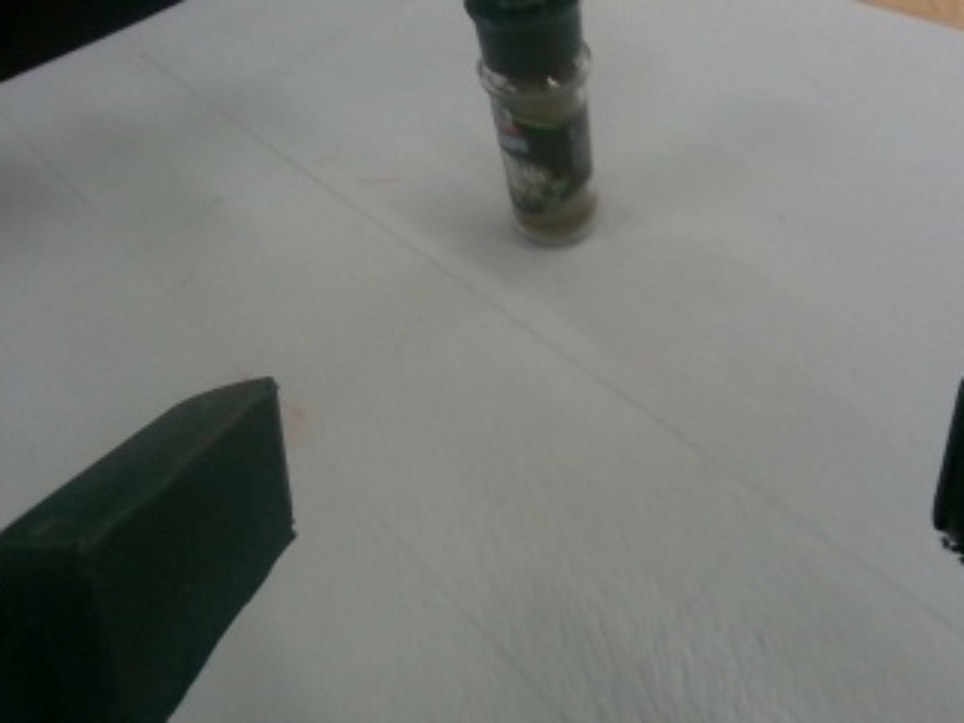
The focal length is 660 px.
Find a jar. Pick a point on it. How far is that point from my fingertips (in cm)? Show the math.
Where the fingertips would meet: at (602, 399), depth ≈ 11.2 cm
Jar: at (540, 143), depth ≈ 24.7 cm
Ahead = object depth - fingertip depth = 24.7 - 11.2 = 13.5 cm
Right of the fingertips ≈ -1.2 cm
Down from the fingertips ≈ -8.9 cm
Distance = √(ahead² + right² + down²) = √(13.5² + (-1.2)² + (-8.9)²) = 16.2 cm
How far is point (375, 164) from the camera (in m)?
0.343
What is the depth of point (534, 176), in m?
0.261
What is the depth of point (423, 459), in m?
0.236
